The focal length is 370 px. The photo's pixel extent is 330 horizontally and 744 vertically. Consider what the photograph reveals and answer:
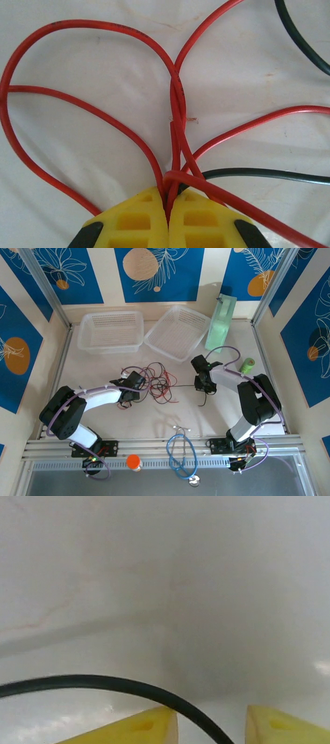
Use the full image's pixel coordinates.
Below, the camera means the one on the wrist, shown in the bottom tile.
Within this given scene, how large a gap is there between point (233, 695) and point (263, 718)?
0.02 meters

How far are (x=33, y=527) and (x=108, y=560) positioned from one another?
19 mm

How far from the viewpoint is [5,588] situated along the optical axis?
97 mm

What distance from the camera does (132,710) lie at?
10.5 cm

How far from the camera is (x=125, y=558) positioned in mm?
91

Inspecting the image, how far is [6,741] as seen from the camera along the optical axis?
0.368 feet

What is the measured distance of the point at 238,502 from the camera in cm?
8.4

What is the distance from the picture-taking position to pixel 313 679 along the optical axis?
0.321ft

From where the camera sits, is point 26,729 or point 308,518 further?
point 26,729

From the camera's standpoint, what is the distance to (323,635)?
0.306ft

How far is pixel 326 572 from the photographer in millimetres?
88

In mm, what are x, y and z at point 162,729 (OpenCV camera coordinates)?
(0, 23, 81)

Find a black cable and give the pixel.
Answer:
(79, 684)

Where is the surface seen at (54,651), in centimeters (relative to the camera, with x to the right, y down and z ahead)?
(-2.9, 0.8, 10.1)

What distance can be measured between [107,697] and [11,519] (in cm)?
5.2
